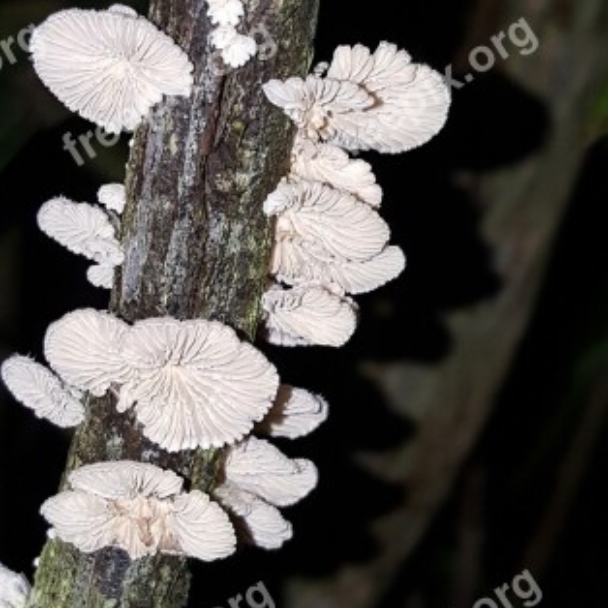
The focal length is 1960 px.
The scene depth at the mushroom cap near column 138, row 514 is 24.5 cm.
The estimate for the length of the mushroom cap near column 138, row 514 is 2.4 cm.
A ruler laid along the bracket fungus near column 167, row 374 would read about 2.8 cm.
